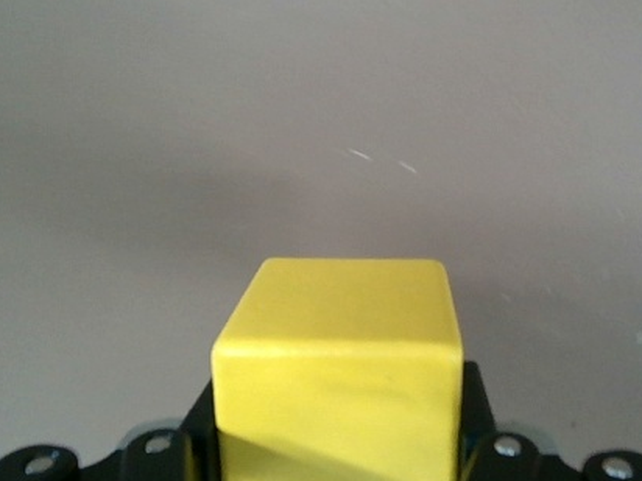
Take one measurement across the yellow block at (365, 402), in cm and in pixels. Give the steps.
Real size ~ 4.9 cm
Opposite edges: (215, 402), (458, 402)
Size in the image = 458 - 215 = 243 px
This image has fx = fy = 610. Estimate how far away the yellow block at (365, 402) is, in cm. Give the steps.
Distance from the camera = focal length * real size / size in the image = 610 * 4.9 / 243 = 12.3 cm
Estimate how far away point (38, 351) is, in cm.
30.0
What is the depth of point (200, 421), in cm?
12.7
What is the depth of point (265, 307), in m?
0.133
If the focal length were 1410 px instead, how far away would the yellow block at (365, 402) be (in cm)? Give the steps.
Distance from the camera = focal length * real size / size in the image = 1410 * 4.9 / 243 = 28.4 cm
